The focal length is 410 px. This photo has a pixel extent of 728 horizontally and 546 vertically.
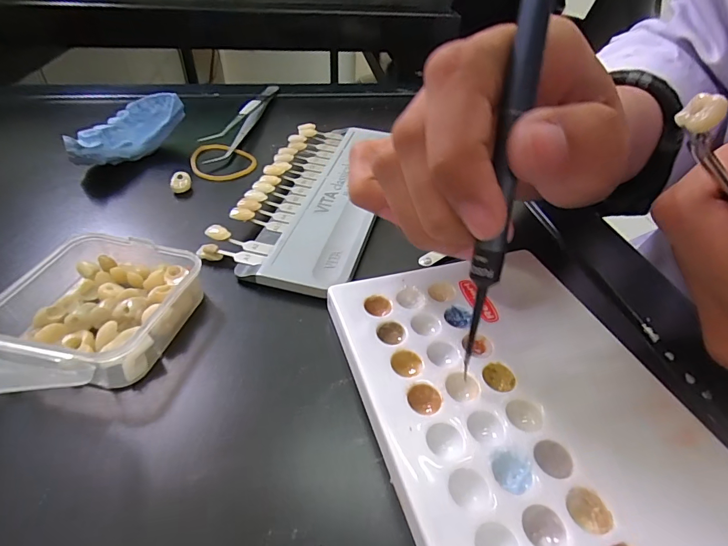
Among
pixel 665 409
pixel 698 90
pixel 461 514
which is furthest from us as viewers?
pixel 698 90

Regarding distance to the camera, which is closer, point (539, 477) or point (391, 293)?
point (539, 477)

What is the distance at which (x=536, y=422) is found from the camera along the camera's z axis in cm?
12.2

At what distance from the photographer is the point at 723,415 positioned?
0.135 meters

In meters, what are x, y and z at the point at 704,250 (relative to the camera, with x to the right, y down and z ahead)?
(0.094, -0.006, 0.113)

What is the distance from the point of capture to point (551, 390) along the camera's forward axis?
0.130m

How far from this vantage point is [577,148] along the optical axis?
0.103 m

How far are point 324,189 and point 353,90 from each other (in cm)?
18.2

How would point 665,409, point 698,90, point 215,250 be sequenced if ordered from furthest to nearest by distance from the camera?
point 698,90, point 215,250, point 665,409

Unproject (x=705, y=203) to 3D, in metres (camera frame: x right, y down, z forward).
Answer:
(0.094, -0.019, 0.113)

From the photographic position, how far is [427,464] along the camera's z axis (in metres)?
0.111

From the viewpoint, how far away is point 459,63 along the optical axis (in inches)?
3.83

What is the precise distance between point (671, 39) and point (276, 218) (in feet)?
0.886

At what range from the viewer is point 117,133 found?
0.240 meters

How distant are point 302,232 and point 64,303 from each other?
97 millimetres

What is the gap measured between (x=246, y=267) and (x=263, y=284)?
0.041ft

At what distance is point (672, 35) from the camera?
0.258 m

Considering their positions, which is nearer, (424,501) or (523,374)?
(424,501)

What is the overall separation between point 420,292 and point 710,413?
0.105 metres

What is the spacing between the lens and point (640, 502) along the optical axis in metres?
0.106

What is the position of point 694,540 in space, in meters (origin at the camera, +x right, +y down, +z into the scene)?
(0.080, 0.065, 0.099)

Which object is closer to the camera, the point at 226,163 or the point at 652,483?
the point at 652,483

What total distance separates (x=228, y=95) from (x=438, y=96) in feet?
0.974
